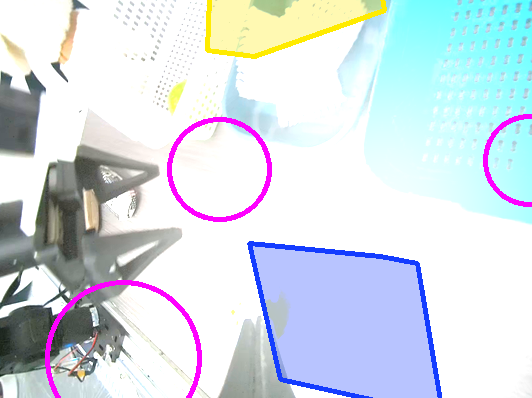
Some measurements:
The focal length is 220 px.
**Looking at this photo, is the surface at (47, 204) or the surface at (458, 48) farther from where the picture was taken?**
The surface at (458, 48).

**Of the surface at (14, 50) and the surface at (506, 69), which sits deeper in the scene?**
The surface at (14, 50).

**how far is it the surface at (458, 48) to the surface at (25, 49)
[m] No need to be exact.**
0.58 m.

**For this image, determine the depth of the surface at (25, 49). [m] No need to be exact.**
0.33 m.

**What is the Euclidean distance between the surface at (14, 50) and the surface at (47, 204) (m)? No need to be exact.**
0.34 m.

